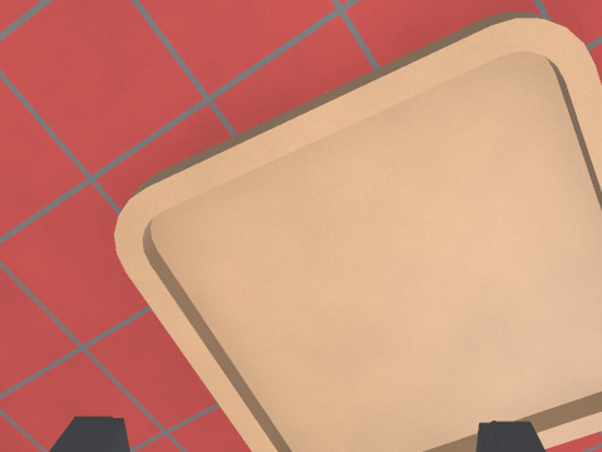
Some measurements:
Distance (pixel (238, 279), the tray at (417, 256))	4.9cm.
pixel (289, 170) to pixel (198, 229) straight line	3.0cm.
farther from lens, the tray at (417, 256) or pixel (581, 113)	The tray at (417, 256).
